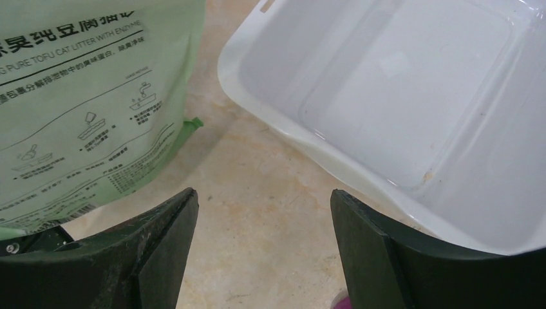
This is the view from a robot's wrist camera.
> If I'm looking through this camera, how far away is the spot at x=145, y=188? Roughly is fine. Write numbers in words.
Thirty-nine centimetres.
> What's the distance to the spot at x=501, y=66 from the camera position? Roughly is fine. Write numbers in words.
Thirty-nine centimetres.
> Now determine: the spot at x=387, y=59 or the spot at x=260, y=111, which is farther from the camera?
The spot at x=387, y=59.
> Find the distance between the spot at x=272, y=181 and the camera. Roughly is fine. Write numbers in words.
Thirty-eight centimetres.
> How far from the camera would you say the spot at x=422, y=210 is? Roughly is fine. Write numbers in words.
Nineteen centimetres.
